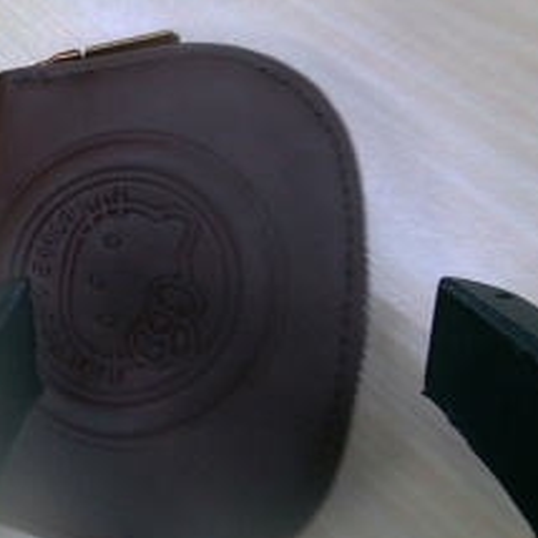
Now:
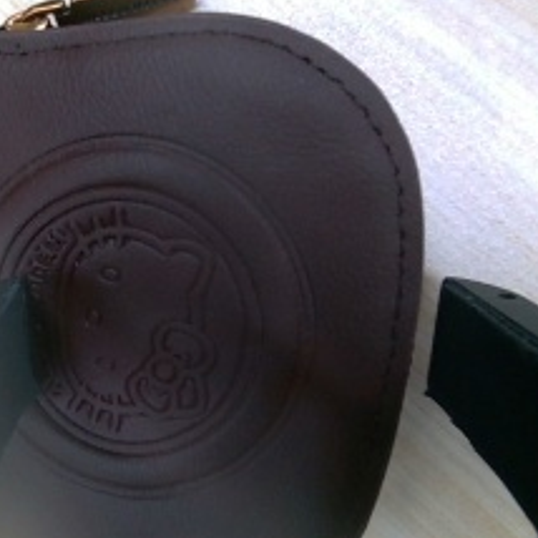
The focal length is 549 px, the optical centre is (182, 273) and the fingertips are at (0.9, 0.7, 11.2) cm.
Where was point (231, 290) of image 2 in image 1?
[214, 248]
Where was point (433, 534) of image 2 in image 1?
[422, 527]
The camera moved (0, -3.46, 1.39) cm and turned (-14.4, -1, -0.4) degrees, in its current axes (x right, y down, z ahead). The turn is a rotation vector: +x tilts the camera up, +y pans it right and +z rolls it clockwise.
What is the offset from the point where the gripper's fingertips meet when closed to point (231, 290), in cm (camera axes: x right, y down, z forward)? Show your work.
Same point in image 1: (214, 248)
Lens distortion: small
With the camera's turn undone = (214, 248) rotated by (14.4, 1, 0.4) degrees = (226, 105)
Disparity in y = 105 - 290 = -185 px
Pixels from centre = 105 - 273 = -168 px
Depth = (focal length × move down - pixels from centre × move ahead) / disparity = (549 × (-3.46) - (-168) × 1.39) / (-185) = (-1899.54 - (-233.52)) / (-185) = -1666.02 / (-185) = 9.0 cm
Right of the camera = (x - centre x) × depth / focal length = (231 - 182) × 9.0 / 549 = 0.8 cm
Down from the camera = (y - centre y) × depth / focal length = (290 - 273) × 9.0 / 549 = 0.3 cm
Offset = (right, down, depth) - fingertips = (0.8, 0.3, 9.0) - (0.9, 0.7, 11.2) = (-0.1, -0.4, -2.2) cm
Between the fingers? maybe
